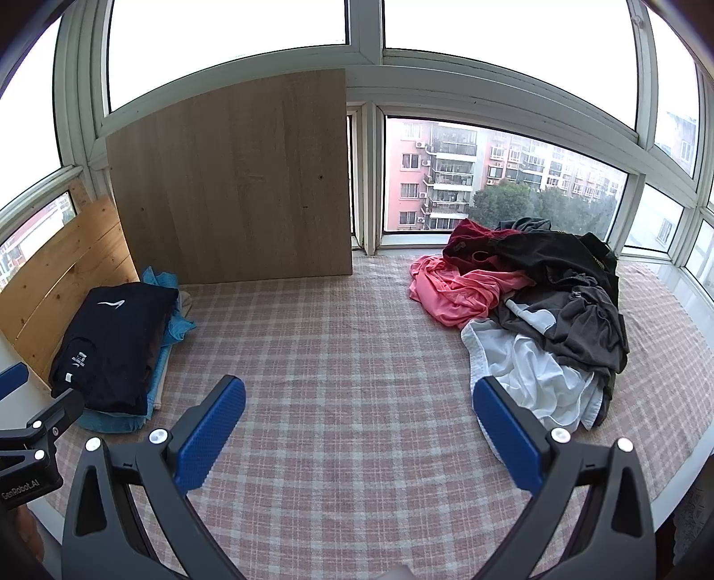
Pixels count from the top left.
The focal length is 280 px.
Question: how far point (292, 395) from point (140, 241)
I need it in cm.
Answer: The distance is about 47.8 centimeters.

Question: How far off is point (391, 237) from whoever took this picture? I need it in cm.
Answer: Around 60.3 centimeters.

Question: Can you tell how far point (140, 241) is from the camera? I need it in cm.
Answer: Its depth is about 44.5 centimeters.

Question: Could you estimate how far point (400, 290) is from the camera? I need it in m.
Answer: The camera is 0.470 meters from point (400, 290).

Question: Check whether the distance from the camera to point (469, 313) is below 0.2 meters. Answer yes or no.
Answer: no

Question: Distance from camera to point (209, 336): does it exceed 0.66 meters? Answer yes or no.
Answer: no

